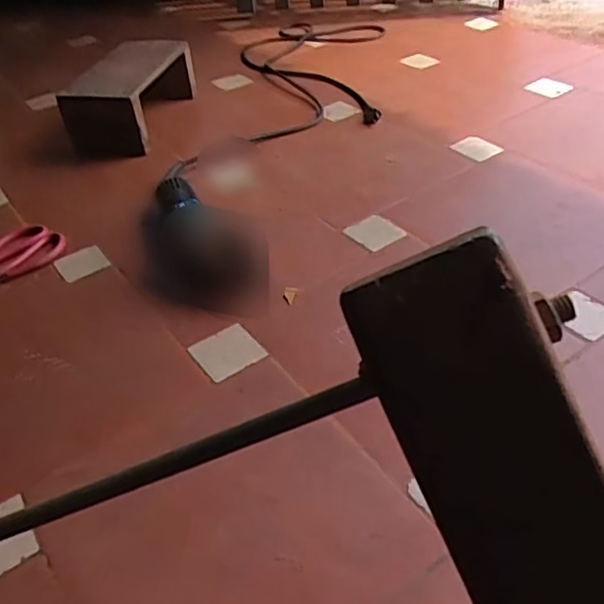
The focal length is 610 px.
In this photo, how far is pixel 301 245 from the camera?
0.867 meters

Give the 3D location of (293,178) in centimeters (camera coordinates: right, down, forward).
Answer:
(-1.5, -20.7, 101.6)

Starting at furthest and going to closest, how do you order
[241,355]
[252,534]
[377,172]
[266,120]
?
[266,120]
[377,172]
[241,355]
[252,534]

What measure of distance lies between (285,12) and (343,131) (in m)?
0.691

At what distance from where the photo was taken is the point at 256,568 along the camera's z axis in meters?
0.530

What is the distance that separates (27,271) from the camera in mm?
885

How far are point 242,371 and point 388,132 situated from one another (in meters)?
0.600

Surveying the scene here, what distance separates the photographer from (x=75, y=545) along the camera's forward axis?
55.6 centimetres

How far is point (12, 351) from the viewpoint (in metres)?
0.766

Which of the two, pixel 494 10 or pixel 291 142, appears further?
pixel 494 10

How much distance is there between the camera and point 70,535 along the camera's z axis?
56.3 centimetres

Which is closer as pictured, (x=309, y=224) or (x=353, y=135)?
(x=309, y=224)

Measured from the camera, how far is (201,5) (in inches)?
70.43

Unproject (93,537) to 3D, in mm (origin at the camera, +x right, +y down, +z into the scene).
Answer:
(-191, 216, 556)

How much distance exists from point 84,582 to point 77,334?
1.099 ft

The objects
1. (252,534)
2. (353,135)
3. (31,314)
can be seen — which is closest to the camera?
(252,534)

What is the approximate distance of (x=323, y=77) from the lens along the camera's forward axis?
132.3cm

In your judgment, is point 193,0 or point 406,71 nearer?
point 406,71

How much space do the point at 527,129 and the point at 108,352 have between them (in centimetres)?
81.0

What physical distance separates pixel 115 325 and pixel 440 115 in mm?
719

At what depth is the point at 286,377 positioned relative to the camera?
0.702 m

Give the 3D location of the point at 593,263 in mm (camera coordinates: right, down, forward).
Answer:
(386, -51, 803)

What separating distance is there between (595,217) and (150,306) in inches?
25.40
